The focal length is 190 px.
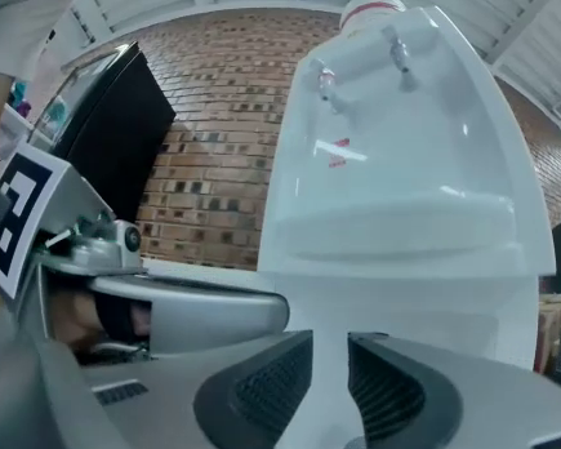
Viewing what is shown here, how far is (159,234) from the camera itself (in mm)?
688

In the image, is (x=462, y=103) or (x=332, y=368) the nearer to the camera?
(x=462, y=103)

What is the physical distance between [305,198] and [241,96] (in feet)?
2.728

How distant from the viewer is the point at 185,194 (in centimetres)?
71.8

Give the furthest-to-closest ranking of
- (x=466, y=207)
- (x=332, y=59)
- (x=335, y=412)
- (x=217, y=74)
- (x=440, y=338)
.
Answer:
(x=217, y=74) > (x=332, y=59) > (x=335, y=412) > (x=440, y=338) > (x=466, y=207)

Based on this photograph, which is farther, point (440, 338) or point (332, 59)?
point (332, 59)

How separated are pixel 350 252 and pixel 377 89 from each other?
227 millimetres

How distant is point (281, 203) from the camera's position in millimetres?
259

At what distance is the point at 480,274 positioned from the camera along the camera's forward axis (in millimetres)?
78

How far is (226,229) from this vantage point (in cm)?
66.9

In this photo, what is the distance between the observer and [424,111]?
160 millimetres

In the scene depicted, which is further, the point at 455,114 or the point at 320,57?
the point at 320,57

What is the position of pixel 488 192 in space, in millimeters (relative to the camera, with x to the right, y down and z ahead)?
(159, -29, 97)

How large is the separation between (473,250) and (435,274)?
0.100 feet

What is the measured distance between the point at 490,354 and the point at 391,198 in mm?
175

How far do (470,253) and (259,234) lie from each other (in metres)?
0.597

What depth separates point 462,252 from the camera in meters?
0.089

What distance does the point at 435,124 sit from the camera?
0.489 ft

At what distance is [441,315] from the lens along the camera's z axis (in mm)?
120

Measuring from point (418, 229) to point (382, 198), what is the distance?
0.251 ft

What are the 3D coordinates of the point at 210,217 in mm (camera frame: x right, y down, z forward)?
(-241, -25, 684)

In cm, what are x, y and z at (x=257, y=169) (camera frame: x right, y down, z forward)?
(-8.8, -19.9, 71.8)

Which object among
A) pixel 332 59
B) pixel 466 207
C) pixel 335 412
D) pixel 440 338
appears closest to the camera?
pixel 466 207
